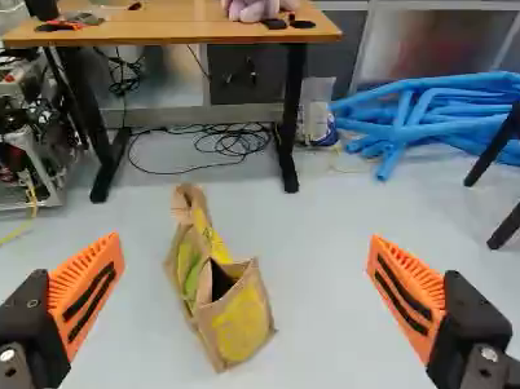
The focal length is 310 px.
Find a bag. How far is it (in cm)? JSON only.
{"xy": [220, 317], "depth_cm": 75.5}
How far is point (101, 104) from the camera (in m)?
1.738
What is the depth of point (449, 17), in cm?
161.6
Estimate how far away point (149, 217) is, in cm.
132.8
